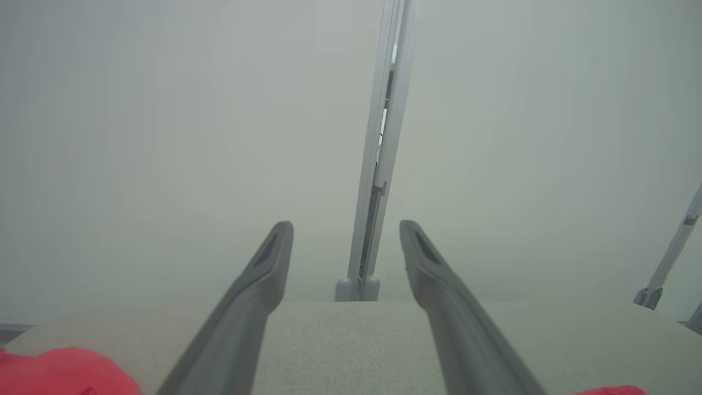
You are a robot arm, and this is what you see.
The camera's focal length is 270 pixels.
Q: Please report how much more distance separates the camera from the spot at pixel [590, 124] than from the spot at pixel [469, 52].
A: about 0.084 m
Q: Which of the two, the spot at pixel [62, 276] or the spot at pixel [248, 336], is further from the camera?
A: the spot at pixel [62, 276]
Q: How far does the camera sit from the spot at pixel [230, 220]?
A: about 0.604 m
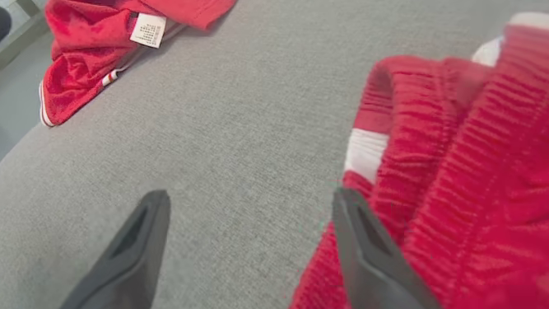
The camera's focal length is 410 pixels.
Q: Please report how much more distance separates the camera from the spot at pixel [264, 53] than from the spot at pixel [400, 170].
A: about 0.163 m
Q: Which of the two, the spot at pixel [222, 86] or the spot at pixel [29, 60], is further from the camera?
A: the spot at pixel [29, 60]
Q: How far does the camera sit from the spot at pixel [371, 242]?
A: about 0.088 m
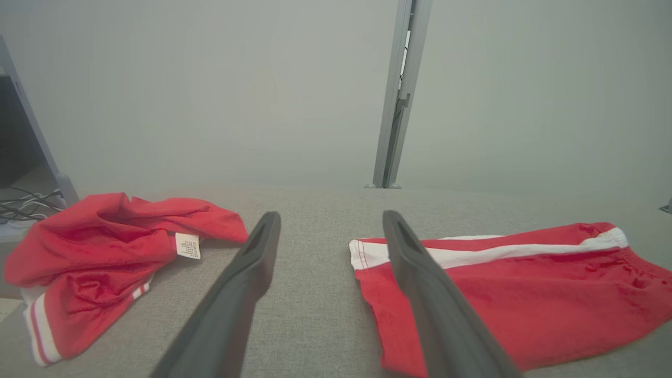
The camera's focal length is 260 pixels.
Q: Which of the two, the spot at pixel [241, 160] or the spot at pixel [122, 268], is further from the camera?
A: the spot at pixel [241, 160]
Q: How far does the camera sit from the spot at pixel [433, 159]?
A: about 0.763 m
